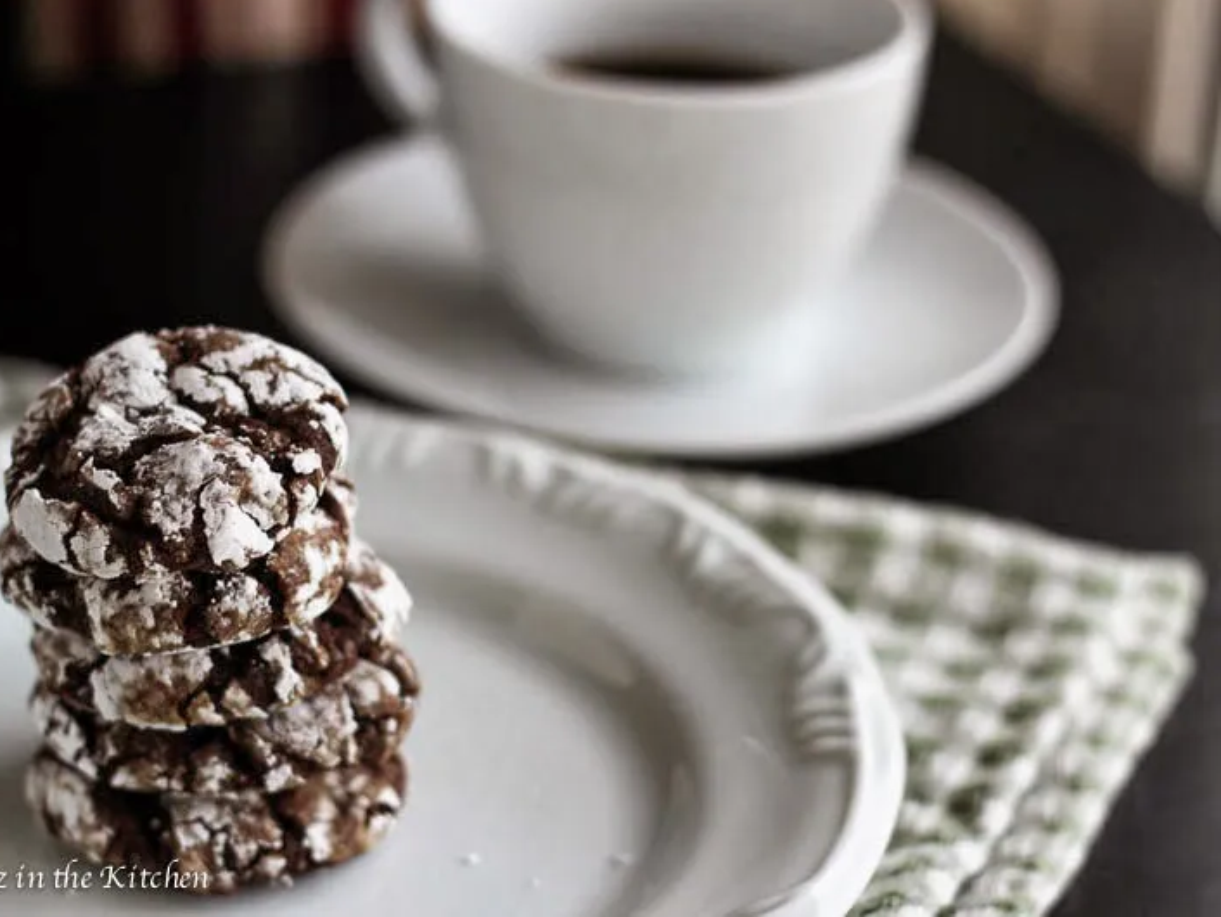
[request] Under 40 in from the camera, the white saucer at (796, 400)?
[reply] Yes
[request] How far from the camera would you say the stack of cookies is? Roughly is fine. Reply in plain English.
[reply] In camera coordinates, the stack of cookies has a depth of 16 in.
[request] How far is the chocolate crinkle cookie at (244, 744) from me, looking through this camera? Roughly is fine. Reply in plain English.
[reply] The scene depth at the chocolate crinkle cookie at (244, 744) is 17 in.
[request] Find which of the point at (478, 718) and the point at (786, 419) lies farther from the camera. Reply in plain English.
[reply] Of the two, the point at (478, 718) and the point at (786, 419), the farther is the point at (786, 419).
